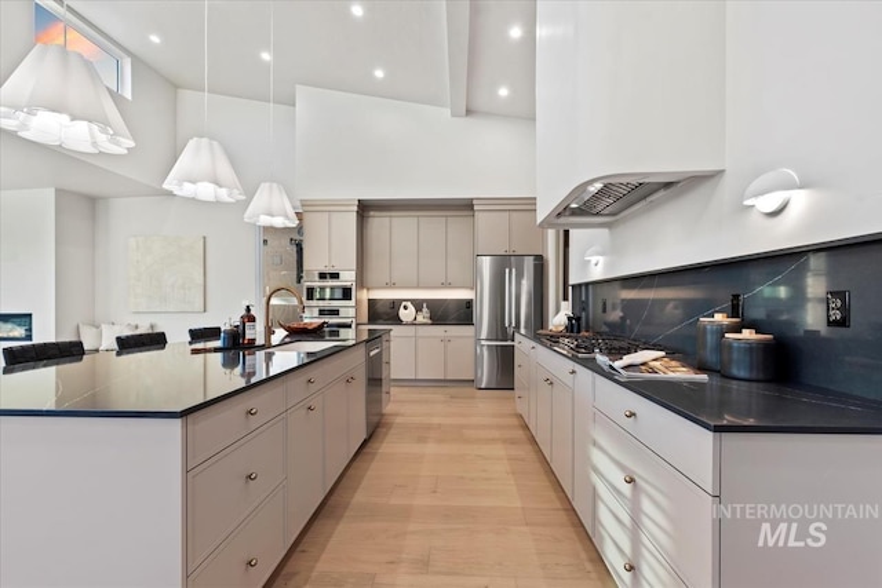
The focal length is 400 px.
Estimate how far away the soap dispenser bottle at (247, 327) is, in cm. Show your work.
Edge pixels: (246, 304), (248, 345)
Real size ≈ 25.4 cm
Apparent size = √((248 − 246)² + (345 − 304)²) = 41 px
Depth = focal length × real size / apparent size = 400 × 25.4 / 41 = 247.8 cm
